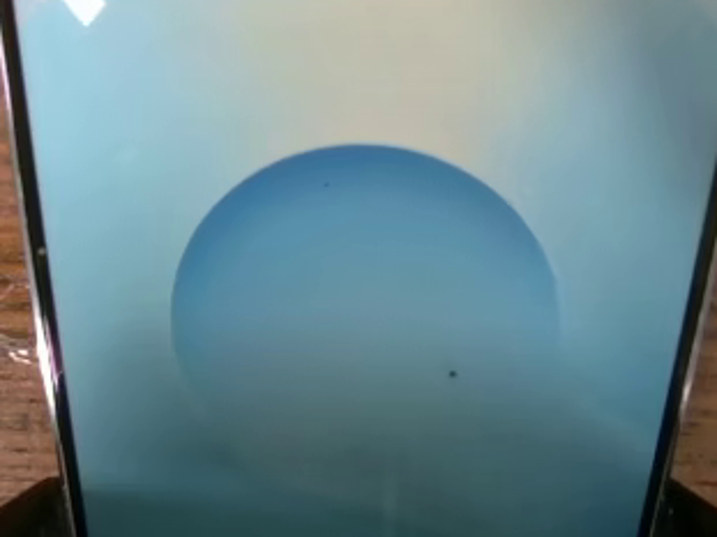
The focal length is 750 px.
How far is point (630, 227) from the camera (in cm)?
7.5
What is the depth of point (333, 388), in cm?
8.1
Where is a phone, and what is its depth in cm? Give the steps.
Position in the image: (383, 58)
Endpoints: (28, 253), (713, 253)
Size in pixels = 713 - 28 = 685 px
Actual size ~ 7.0 cm
Distance = focal length * actual size / size in pixels = 750 * 7.0 / 685 = 7.7 cm
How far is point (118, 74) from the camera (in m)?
0.070
